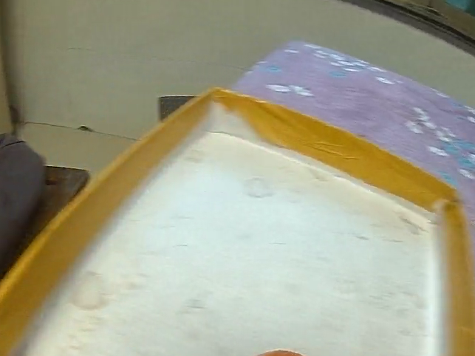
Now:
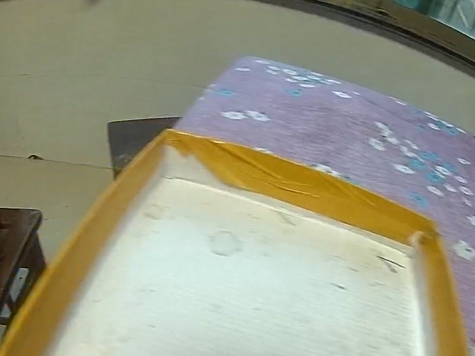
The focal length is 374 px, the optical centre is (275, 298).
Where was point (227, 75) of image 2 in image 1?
[275, 55]
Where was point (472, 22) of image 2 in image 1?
out of view
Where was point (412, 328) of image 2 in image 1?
[428, 284]
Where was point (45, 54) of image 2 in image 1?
[100, 29]
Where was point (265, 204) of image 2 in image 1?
[299, 161]
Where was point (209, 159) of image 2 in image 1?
[251, 117]
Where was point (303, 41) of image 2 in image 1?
[354, 34]
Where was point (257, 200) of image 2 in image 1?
[291, 157]
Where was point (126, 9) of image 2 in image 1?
out of view
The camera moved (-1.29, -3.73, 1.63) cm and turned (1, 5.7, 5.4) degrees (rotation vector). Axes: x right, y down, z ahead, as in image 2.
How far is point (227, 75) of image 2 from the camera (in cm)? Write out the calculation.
In image 1: (275, 55)
Lens distortion: too large to triangulate
Estimated depth: about 48.6 cm
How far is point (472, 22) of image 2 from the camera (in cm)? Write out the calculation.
In image 1: out of view, so can't triangulate
Estimated depth: about 101.2 cm
